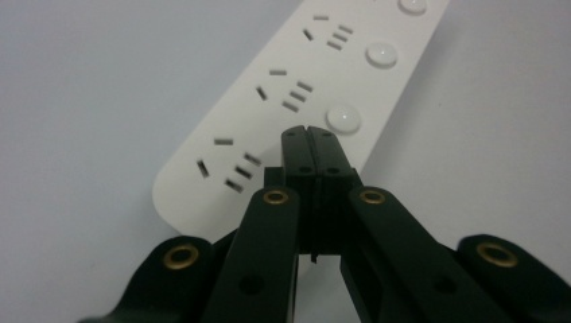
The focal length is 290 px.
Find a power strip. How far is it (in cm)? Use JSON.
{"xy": [323, 80], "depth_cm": 13.6}
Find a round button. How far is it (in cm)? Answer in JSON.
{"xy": [341, 117], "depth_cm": 12.7}
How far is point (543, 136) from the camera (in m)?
0.161
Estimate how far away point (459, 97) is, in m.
0.171
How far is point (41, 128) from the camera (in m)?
0.157
